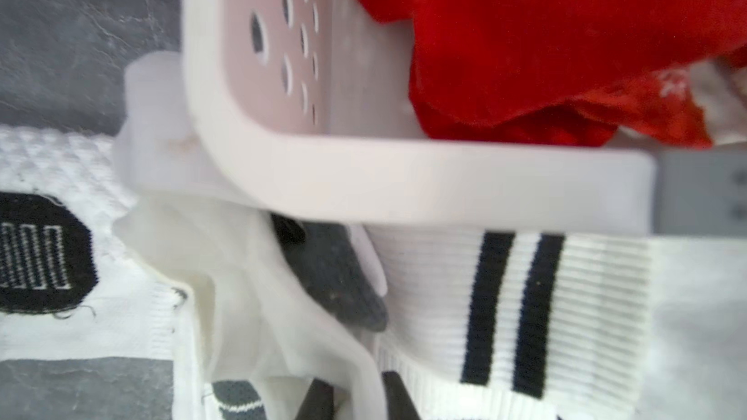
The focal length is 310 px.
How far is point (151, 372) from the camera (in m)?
0.135
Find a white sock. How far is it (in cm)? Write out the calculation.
Location: (50, 294)
Edge pixels: (44, 130), (45, 359)
Size in the image = sqrt((45 - 44)**2 + (359 - 130)**2) = 229 px
Actual size ~ 8.8 cm
Distance from the camera = focal length * actual size / size in the image = 310 * 8.8 / 229 = 11.9 cm
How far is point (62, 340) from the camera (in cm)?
12.5
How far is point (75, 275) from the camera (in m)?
0.118
